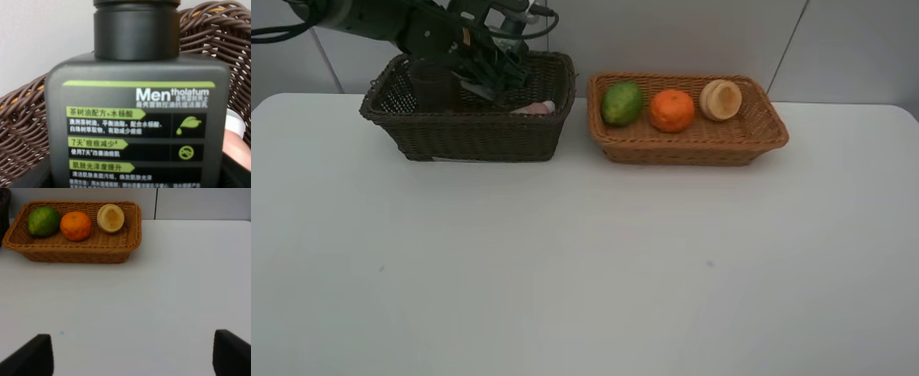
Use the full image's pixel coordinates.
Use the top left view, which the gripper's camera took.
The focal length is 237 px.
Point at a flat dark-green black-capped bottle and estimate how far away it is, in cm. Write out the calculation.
Location: (135, 117)
Opposite edges: (45, 94), (227, 94)
Size in pixels = 227 - 45 = 182 px
Physical size ≈ 5.6 cm
Distance = focal length · physical size / size in pixels = 237 · 5.6 / 182 = 7.3 cm
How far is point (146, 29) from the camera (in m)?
0.077
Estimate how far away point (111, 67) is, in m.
0.072
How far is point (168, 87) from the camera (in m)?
0.072
